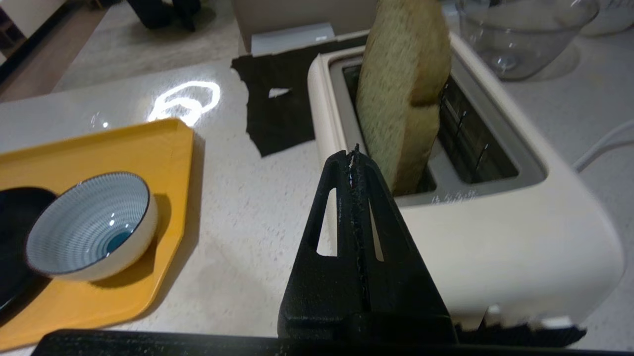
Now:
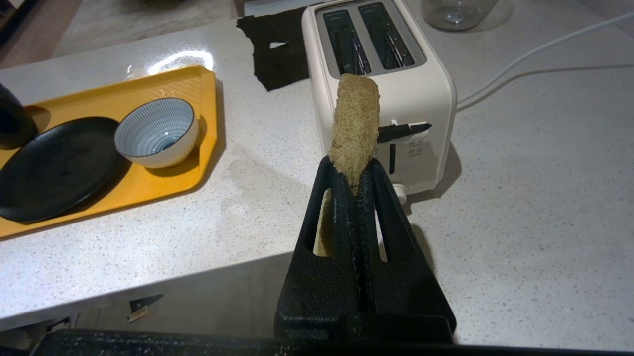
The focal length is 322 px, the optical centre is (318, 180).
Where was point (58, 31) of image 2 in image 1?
[65, 60]
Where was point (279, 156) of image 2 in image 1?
[271, 265]
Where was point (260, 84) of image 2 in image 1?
[253, 146]
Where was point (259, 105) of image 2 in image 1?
[249, 177]
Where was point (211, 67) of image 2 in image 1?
[192, 120]
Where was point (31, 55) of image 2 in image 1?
[35, 84]
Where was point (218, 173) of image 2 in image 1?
[182, 287]
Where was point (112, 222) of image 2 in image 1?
out of view
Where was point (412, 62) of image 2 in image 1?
[513, 172]
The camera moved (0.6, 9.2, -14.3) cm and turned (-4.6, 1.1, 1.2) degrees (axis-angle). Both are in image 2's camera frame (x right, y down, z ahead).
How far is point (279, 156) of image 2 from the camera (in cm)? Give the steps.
Match in image 1: (271, 265)
Lens distortion: small
Corrected for the turn = (271, 265) rotated by (4.6, -1.1, -1.2) degrees = (267, 239)
Shift in y = 239 - 156 = 83 px
Pixels from centre = 239 - 180 = 59 px
Depth = (focal length * move down - pixels from centre * move ahead) / shift = (322 * 9.2 - 59 * (-14.3)) / 83 = (2962.4 - (-843.7)) / 83 = 3806.1 / 83 = 45.9 cm
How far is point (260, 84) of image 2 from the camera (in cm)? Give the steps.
Match in image 1: (253, 146)
Lens distortion: small
Corrected for the turn = (253, 146) rotated by (4.6, -1.1, -1.2) degrees = (245, 121)
Shift in y = 121 - 84 = 37 px
Pixels from centre = 121 - 180 = -59 px
Depth = (focal length * move down - pixels from centre * move ahead) / shift = (322 * 9.2 - (-59) * (-14.3)) / 37 = (2962.4 - 843.7) / 37 = 2118.7 / 37 = 57.3 cm
